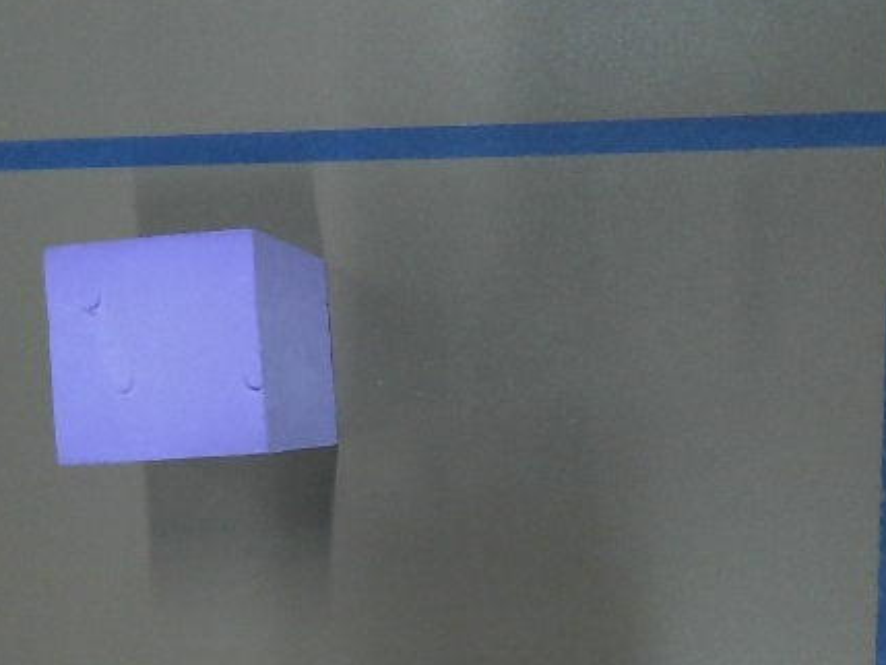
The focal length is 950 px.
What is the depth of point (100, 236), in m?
0.32
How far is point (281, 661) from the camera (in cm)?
32.0
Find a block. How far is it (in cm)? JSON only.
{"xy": [191, 341], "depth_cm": 25.6}
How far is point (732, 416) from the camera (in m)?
0.29
